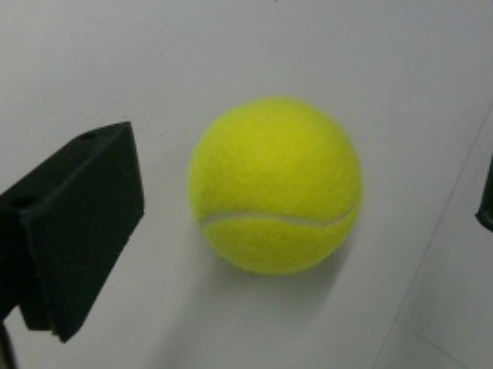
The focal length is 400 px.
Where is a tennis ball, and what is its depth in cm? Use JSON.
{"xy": [275, 175], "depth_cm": 12.2}
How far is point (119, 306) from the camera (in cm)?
15.5
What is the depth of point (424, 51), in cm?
25.4
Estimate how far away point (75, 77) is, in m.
0.201
